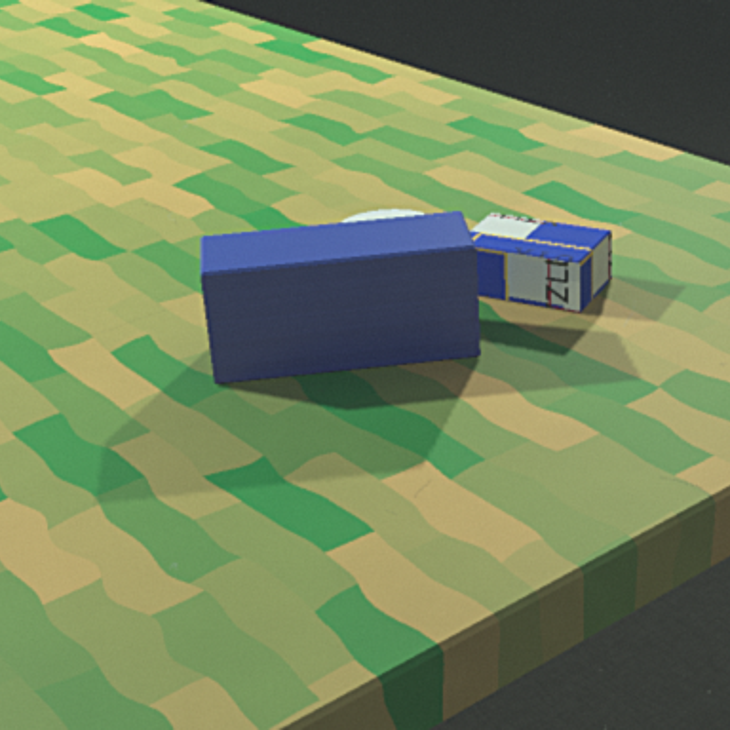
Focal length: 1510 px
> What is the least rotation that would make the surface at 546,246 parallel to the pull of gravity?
89°
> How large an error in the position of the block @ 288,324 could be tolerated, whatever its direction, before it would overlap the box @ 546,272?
20 mm
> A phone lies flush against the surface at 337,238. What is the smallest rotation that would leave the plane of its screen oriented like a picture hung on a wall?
90°
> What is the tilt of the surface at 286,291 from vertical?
0°
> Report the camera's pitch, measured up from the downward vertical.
62°
